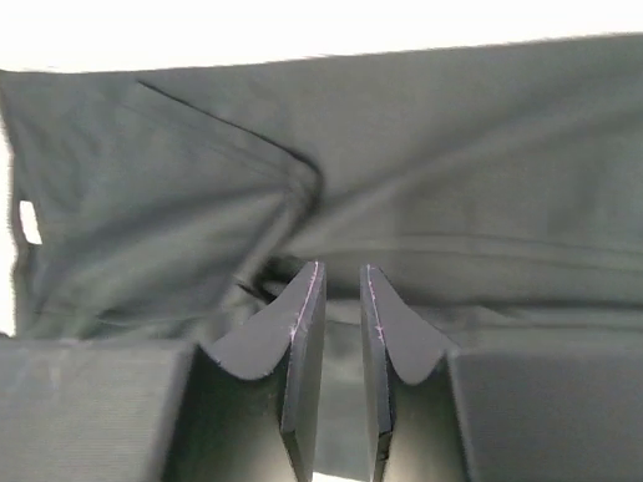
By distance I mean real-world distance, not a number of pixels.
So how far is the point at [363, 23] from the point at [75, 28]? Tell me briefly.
Looks like 20 cm.
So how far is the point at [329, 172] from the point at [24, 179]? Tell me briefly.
Looks like 23 cm.
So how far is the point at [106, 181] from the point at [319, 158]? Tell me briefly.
Looks like 15 cm.
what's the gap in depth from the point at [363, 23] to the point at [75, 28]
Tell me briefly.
Looks like 8 cm.
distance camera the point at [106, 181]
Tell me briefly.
Roughly 32 cm.
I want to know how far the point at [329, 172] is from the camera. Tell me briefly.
Its depth is about 26 cm.
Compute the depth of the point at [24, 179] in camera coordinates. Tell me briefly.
Maybe 35 cm.
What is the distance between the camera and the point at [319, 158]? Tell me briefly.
Around 26 cm.
